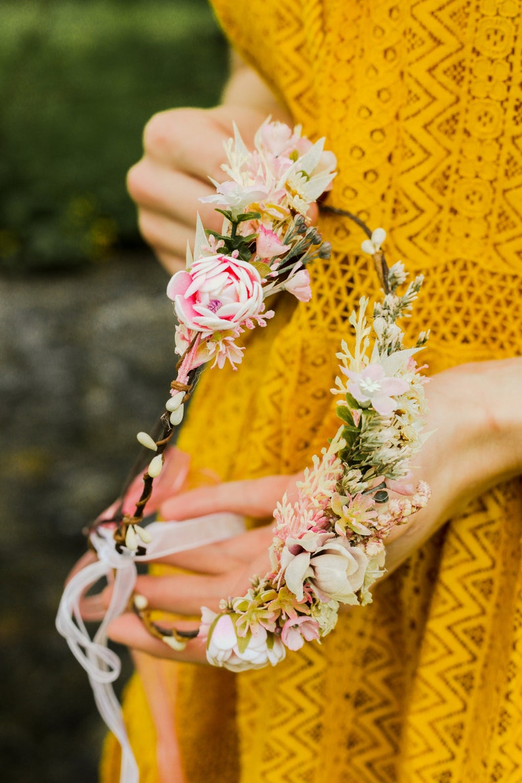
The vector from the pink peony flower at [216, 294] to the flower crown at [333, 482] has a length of 9.9 cm.
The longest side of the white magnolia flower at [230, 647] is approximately 3.9 cm.
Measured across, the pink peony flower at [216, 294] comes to 3.7 cm.
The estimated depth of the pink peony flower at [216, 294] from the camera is 47.9 cm.
